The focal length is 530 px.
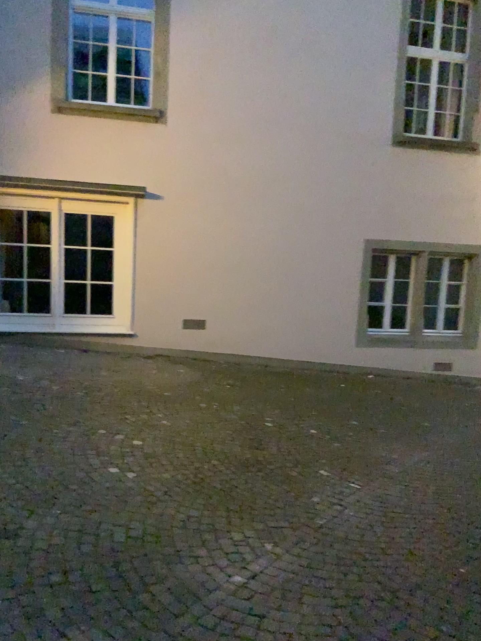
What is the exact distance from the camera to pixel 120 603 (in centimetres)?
229

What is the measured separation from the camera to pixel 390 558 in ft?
9.27

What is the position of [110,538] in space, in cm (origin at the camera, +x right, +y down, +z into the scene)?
(-67, 116, 275)

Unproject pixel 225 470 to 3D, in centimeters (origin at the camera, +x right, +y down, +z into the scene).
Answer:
(-10, 113, 382)

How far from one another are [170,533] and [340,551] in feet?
3.05

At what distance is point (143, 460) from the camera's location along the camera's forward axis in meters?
3.75

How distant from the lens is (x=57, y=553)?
2568 millimetres

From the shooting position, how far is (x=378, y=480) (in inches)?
156

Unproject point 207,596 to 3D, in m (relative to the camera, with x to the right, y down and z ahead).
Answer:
(-0.14, 1.28, 2.41)

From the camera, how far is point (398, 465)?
14.2 ft

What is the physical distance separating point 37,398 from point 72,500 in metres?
1.84

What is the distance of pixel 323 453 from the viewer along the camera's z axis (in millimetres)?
4465

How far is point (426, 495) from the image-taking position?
3721 mm

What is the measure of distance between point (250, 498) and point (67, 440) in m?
1.43

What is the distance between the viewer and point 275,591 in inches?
98.0
